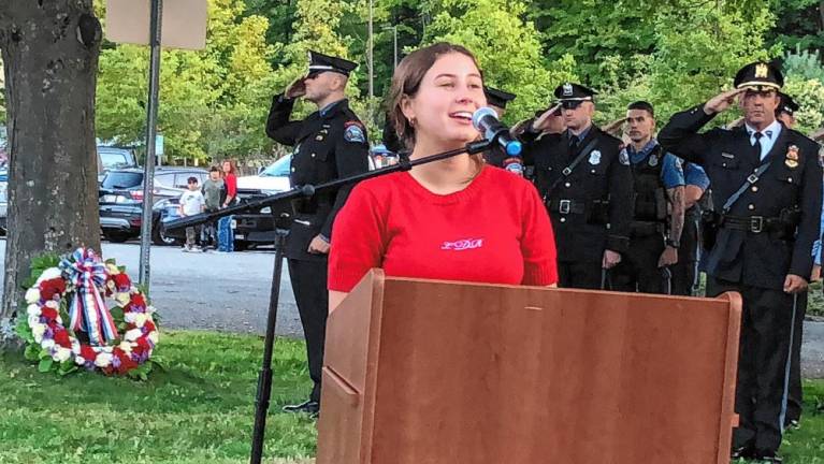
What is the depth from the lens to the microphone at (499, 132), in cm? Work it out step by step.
Edge pixels: (476, 110), (514, 157)
Real span across the line of sight ≈ 15.3 cm
Span in the image = √((514 − 476)² + (157 − 110)²) = 60 px
Focal length ≈ 1170 px
Distance = focal length × real span ÷ span in the image = 1170 × 15.3 ÷ 60 = 298.4 cm
